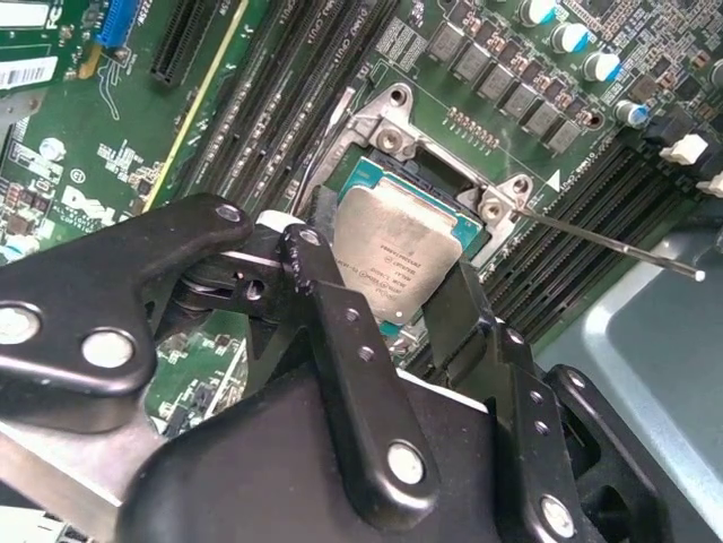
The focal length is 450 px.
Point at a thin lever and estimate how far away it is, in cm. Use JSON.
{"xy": [609, 242], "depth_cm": 12.5}
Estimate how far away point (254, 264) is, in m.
0.102
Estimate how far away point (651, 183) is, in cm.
16.5
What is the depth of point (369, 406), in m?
0.066
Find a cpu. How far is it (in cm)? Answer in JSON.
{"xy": [398, 252], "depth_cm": 14.4}
